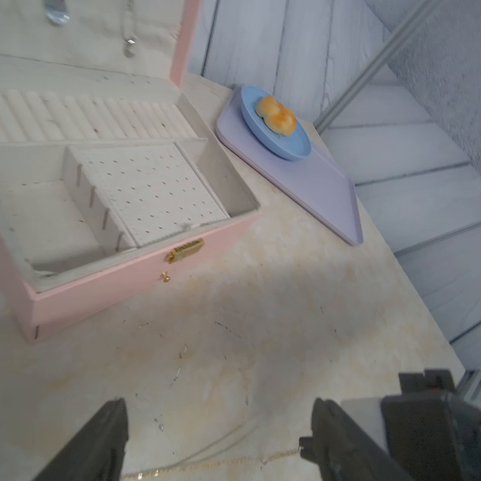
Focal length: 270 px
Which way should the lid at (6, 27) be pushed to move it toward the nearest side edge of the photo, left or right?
left

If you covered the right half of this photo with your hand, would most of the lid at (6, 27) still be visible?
yes

